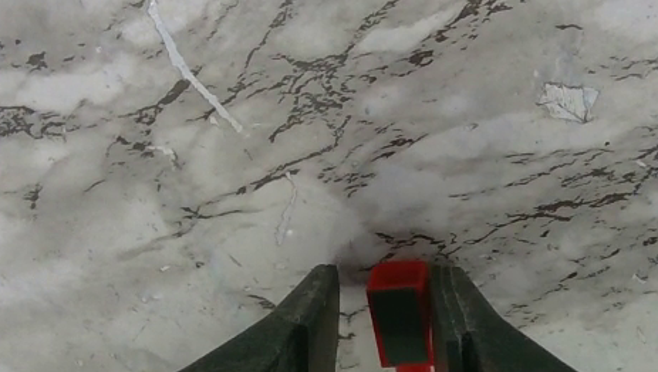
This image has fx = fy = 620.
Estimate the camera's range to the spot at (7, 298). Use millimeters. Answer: 182
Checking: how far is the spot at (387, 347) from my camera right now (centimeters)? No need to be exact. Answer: 14
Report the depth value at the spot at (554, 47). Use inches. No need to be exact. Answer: 5
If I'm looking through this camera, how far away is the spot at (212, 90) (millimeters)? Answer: 141
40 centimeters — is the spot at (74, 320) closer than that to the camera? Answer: yes
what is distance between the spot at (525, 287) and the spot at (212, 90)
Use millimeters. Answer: 86
